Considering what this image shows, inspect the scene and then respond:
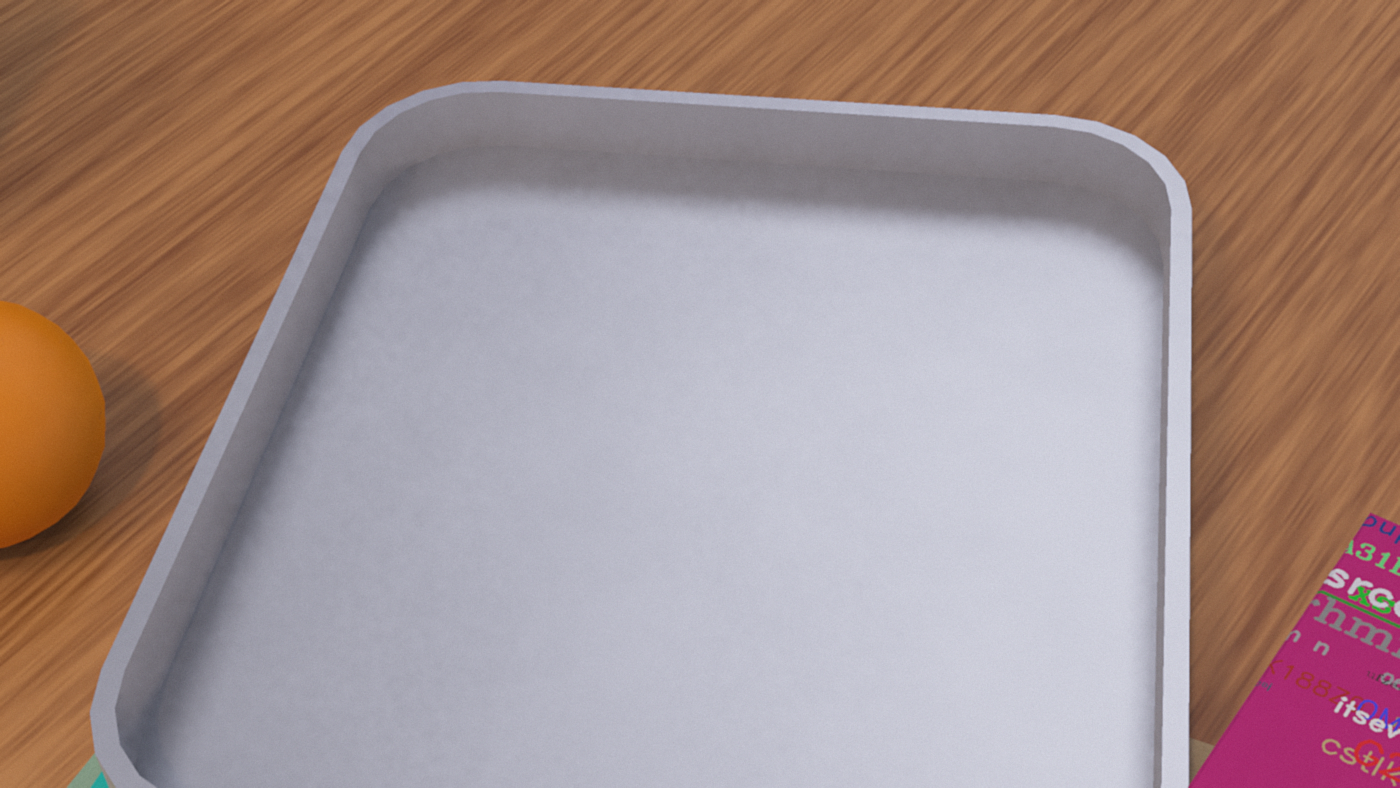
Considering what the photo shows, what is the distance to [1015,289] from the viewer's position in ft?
1.803

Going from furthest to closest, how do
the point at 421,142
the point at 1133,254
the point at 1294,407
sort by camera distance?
the point at 421,142 → the point at 1133,254 → the point at 1294,407

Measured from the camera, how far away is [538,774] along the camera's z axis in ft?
1.467

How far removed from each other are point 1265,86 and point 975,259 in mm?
118

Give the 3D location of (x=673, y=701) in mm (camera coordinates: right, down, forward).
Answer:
(-6, 67, 459)

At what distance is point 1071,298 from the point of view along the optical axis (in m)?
0.546

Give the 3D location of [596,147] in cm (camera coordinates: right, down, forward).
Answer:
(-2.9, -7.0, 59.9)

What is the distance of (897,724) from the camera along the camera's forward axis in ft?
1.483

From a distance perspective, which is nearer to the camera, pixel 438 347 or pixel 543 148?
pixel 438 347

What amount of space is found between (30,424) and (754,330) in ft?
0.589

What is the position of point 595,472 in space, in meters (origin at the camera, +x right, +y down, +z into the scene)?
(-0.025, 0.019, 0.510)

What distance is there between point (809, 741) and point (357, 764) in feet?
0.317

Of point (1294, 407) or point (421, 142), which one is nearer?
point (1294, 407)

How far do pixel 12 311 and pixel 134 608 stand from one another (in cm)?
8.0

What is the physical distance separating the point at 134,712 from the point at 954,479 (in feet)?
0.638

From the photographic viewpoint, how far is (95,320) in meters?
0.563

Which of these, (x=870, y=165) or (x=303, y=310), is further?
(x=870, y=165)

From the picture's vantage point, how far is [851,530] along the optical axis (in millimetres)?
492

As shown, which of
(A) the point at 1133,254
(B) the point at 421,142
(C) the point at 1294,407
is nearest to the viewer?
(C) the point at 1294,407

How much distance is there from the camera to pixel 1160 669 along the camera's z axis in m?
0.444

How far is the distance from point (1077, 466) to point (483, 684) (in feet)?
0.493

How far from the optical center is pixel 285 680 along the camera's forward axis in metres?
0.469

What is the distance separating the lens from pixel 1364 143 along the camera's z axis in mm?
591
